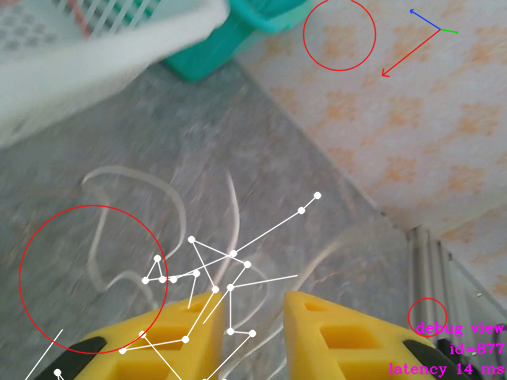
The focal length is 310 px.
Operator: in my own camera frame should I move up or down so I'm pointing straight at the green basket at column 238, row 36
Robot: up
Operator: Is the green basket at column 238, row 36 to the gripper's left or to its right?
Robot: left
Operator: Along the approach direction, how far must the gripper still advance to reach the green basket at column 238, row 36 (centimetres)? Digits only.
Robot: 22.8
